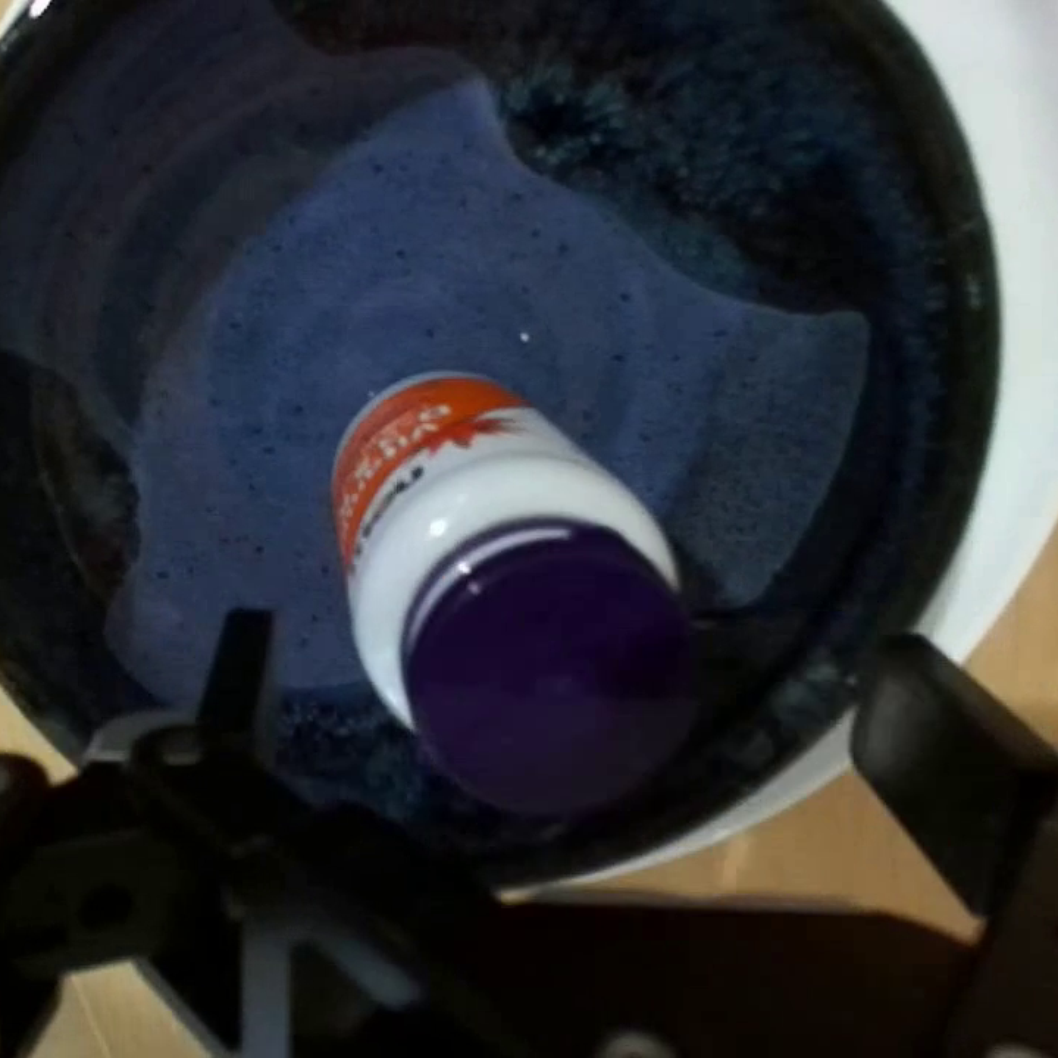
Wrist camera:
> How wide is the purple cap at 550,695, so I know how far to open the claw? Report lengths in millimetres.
Approx. 40mm.
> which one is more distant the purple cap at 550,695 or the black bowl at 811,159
The black bowl.
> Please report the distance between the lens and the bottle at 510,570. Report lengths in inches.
Approx. 5.8in.
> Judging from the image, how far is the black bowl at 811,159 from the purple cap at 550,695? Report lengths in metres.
Approx. 0.125m.
